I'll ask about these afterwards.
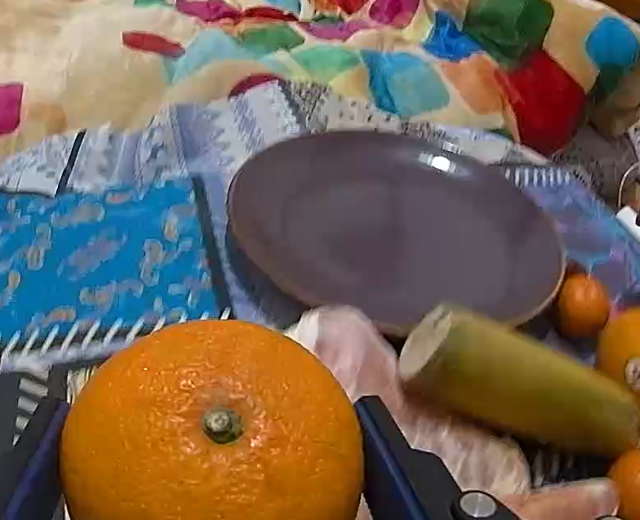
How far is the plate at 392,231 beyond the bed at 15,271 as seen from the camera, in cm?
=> 5.8
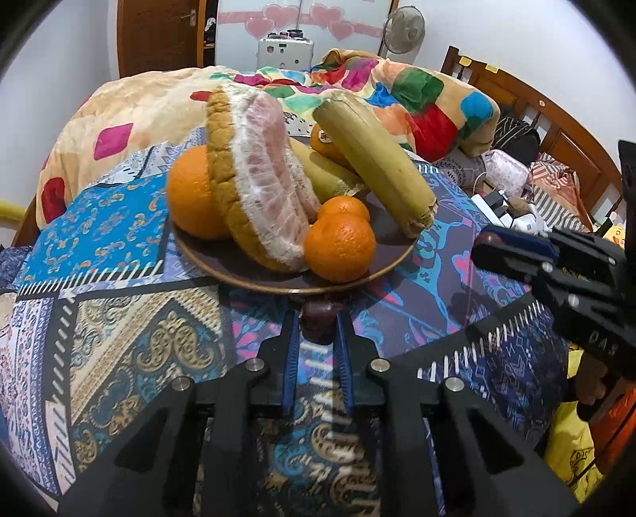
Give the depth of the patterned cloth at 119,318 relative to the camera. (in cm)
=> 11.3
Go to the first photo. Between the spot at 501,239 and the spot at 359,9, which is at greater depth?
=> spot at 359,9
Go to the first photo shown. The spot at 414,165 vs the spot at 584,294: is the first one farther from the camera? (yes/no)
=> Yes
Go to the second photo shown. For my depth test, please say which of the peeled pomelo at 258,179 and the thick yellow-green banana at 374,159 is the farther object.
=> thick yellow-green banana
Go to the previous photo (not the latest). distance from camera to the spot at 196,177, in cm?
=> 31.1
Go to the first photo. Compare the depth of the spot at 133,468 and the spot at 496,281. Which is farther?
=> spot at 496,281
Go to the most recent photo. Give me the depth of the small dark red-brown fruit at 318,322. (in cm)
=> 12.2
